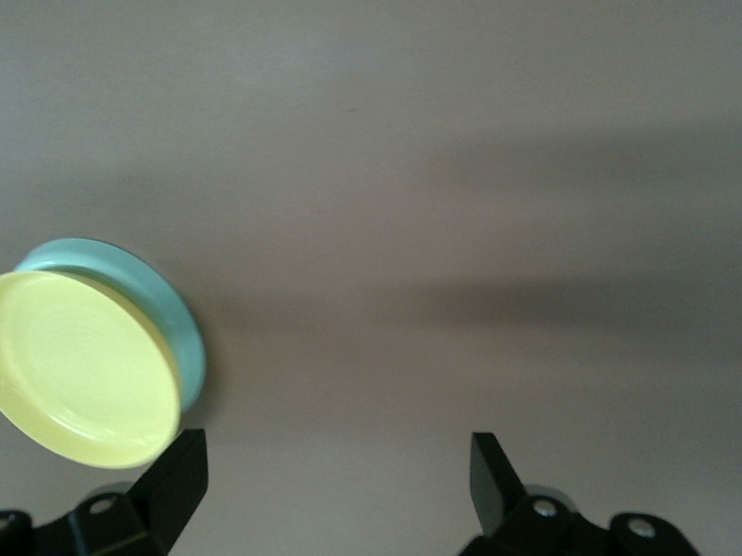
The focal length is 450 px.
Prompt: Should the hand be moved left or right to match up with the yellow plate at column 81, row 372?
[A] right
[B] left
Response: B

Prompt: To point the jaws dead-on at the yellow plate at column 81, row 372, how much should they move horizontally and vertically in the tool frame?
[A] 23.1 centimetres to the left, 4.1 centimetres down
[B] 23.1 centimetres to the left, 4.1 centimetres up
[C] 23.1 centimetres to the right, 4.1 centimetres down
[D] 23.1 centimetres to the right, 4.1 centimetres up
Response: A

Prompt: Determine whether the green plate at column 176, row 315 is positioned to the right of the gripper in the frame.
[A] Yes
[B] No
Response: B

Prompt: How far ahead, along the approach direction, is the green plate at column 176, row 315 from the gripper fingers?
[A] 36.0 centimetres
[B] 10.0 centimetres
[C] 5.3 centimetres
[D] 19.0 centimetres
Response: D

